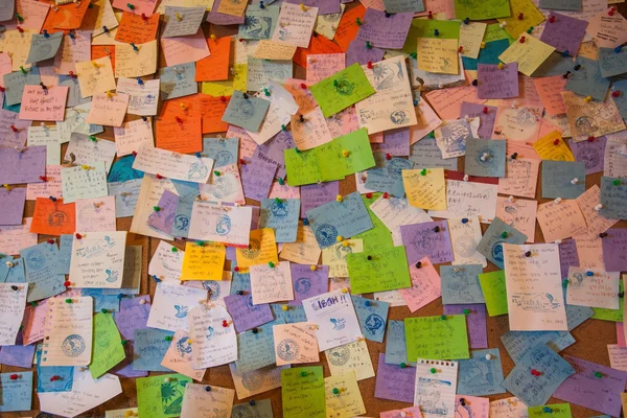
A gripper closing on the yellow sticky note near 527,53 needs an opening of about 7 cm.
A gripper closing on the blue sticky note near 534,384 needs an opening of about 9 cm.
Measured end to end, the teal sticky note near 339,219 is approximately 10 cm.
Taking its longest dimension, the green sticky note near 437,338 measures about 10 cm.
